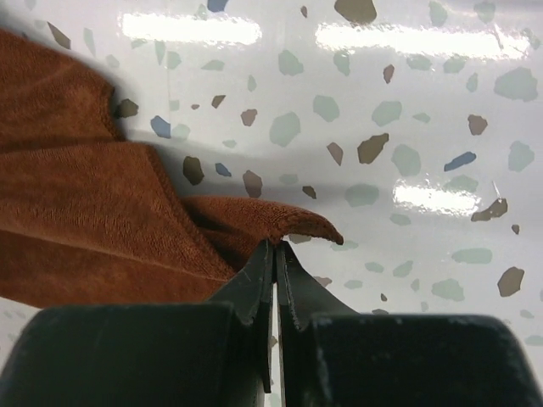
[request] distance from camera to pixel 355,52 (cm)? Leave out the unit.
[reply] 16.8
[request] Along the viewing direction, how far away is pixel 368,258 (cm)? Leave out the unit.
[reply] 20.9
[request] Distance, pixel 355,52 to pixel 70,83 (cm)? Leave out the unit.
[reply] 16.8
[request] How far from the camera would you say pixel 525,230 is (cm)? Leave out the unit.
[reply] 18.1
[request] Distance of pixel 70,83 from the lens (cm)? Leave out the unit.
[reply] 20.0
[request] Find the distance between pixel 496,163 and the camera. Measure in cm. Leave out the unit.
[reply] 17.2
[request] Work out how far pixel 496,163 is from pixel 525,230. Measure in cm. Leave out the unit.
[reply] 4.3
